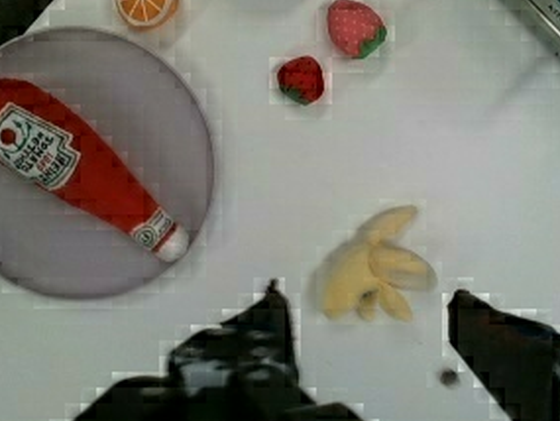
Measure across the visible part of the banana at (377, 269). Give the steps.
Real span ≈ 10.6 cm
Edges: (311, 288), (421, 258)
Apparent span = √((421 - 311)² + (288 - 258)²) = 114 px
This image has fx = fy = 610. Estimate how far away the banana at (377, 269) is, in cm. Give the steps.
Depth = focal length × real span / apparent span = 610 × 10.6 / 114 = 56.7 cm
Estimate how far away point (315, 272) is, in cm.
56.8
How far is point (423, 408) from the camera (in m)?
0.566
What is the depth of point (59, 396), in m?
0.563
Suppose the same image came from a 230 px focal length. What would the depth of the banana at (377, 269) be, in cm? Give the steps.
Depth = focal length × real span / apparent span = 230 × 10.6 / 114 = 21.4 cm
